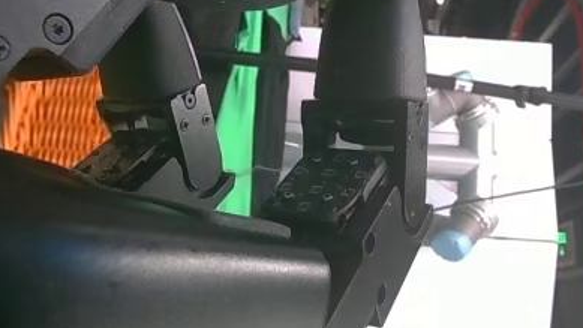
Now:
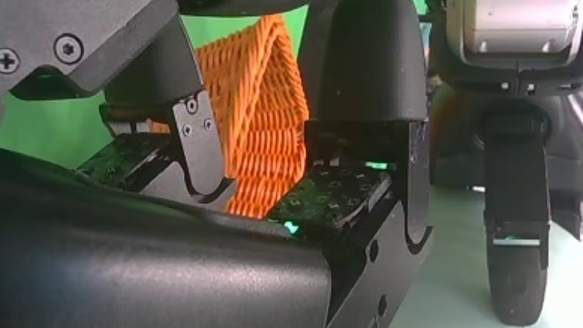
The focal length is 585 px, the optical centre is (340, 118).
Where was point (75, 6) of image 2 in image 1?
moved
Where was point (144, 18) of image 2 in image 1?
on the gripper
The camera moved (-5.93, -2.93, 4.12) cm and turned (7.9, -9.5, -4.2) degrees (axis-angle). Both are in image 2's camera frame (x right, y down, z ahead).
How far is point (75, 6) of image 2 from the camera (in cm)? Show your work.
Same point in image 1: it moved, so can't triangulate
Depth ~ 9.2 cm
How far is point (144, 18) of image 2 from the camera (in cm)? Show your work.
Same point in image 1: it moves with the camera, so can't triangulate
Depth ~ 10.6 cm
